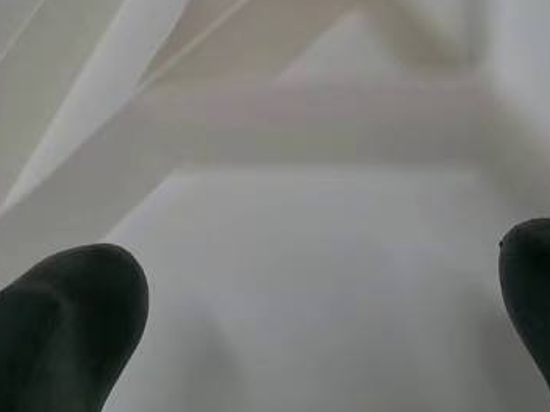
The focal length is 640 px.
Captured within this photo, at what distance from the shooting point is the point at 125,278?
0.311ft

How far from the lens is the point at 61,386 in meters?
0.072

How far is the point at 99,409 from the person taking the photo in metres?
0.093

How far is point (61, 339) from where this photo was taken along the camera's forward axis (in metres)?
0.072

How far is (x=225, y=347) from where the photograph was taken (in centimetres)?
13.3

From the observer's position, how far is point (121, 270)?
0.308 ft

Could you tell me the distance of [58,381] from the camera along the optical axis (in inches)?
2.80

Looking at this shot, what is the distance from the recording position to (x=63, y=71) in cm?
23.5

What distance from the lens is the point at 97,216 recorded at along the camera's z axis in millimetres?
184
